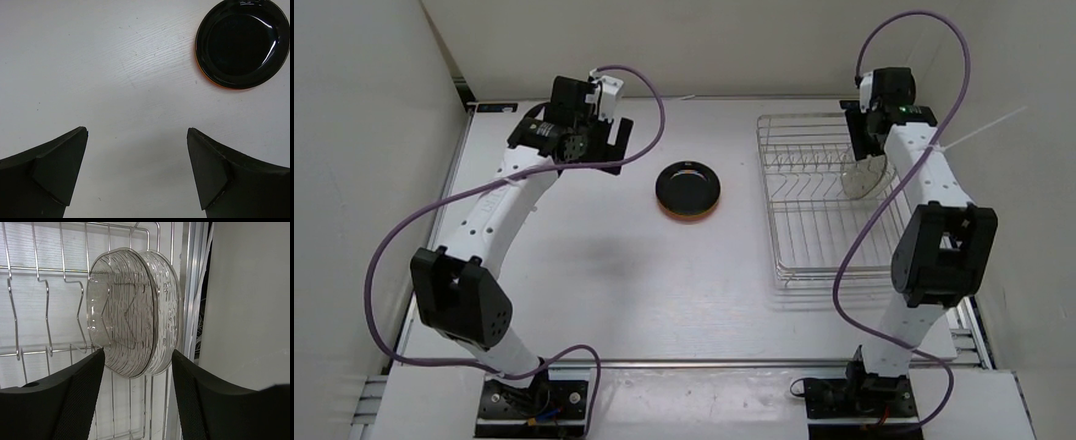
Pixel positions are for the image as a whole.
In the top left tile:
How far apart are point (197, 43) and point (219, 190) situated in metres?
0.272

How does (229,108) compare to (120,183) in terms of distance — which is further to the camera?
(120,183)

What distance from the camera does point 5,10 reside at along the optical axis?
36.5 cm

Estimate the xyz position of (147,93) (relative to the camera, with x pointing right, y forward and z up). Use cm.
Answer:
(0.5, 35.4, 2.9)

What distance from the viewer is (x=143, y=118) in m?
0.360

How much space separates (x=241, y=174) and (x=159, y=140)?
298 millimetres

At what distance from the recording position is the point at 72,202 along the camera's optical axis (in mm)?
399

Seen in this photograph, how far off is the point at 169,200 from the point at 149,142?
0.129 meters

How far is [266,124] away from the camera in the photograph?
33.7 centimetres

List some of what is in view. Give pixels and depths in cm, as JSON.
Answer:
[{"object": "black plate", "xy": [241, 42], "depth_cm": 31.2}]

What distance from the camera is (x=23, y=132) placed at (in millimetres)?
392

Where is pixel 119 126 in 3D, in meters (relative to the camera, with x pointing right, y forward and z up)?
(-0.051, 0.367, -0.036)

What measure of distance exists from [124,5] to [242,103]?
286 millimetres

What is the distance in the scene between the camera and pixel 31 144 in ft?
1.291

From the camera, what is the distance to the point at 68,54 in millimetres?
362

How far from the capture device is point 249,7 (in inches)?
11.73

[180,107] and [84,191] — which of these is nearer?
[180,107]

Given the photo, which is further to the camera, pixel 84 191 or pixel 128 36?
pixel 84 191
